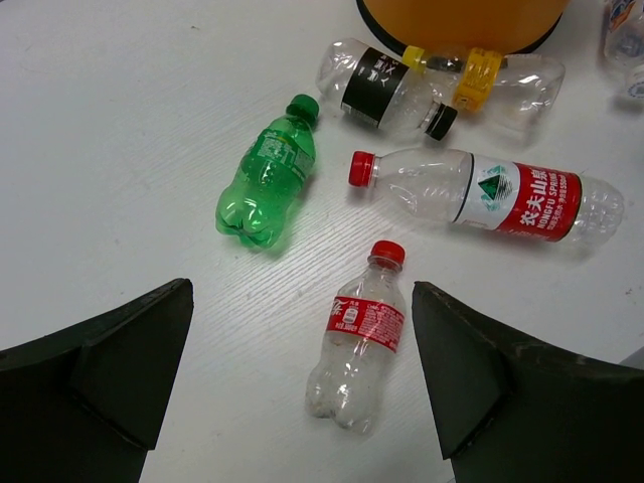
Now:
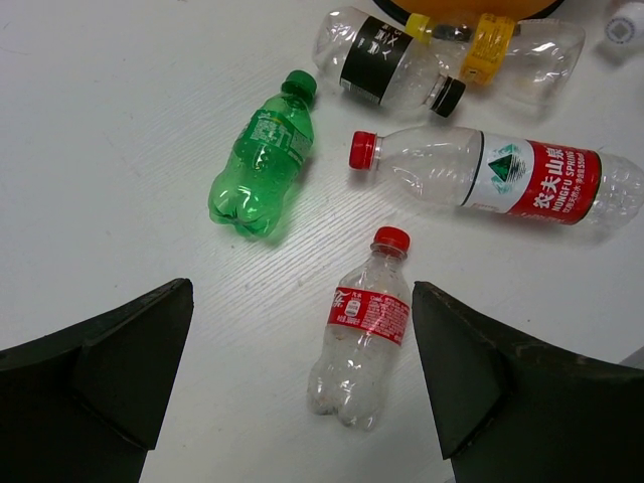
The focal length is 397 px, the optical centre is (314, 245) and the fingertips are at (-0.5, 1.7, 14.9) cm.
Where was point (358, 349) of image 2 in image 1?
[355, 354]
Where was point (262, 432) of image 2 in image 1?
[260, 436]
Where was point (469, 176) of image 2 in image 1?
[460, 194]
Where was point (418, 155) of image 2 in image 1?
[413, 174]
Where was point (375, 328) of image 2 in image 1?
[372, 334]
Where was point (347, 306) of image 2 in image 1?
[345, 314]
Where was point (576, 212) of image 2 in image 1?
[559, 230]
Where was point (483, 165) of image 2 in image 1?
[473, 184]
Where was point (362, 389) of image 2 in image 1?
[359, 393]
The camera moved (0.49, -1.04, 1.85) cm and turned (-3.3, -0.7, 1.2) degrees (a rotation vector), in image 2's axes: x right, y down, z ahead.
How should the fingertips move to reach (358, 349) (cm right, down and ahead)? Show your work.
Match in image 1: (355, 354)
Lens distortion: small
With the camera's turn undone = (355, 354) rotated by (3.3, 0.7, -1.2) degrees = (361, 329)
Disparity in y = 329 - 349 = -20 px
Pixels from centre = 329 - 245 = 84 px
Depth = (focal length * move down - pixels from centre * move ahead) / disparity = (397 * (-1.04) - 84 * 1.85) / (-20) = (-412.88 - 155.4) / (-20) = -568.28 / (-20) = 28.4 cm
Right of the camera = (x - centre x) * depth / focal length = (358 - 314) * 28.4 / 397 = 3.1 cm
Down from the camera = (y - centre y) * depth / focal length = (349 - 245) * 28.4 / 397 = 7.4 cm
From the fingertips = (right, down, depth) - fingertips = (3.1, 7.4, 28.4) - (-0.5, 1.7, 14.9) = (3.6, 5.7, 13.5) cm
Is that point where the fingertips would close? no
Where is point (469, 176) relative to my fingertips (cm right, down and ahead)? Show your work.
Match in image 1: (460, 194)
Lens distortion: small
With the camera's turn undone = (460, 194) rotated by (3.3, 0.7, -1.2) degrees = (466, 167)
Disparity in y = 167 - 176 = -9 px, too small to triangulate
Depth by eye ~ 30.7 cm
Right of the camera = (x - centre x) * depth / focal length = (469 - 314) * 30.7 / 397 = 12.0 cm
Down from the camera = (y - centre y) * depth / focal length = (176 - 245) * 30.7 / 397 = -5.3 cm
From the fingertips = (right, down, depth) - fingertips = (12.0, -5.3, 30.7) - (-0.5, 1.7, 14.9) = (12.5, -7.0, 15.8) cm
Is that point where the fingertips would close? no
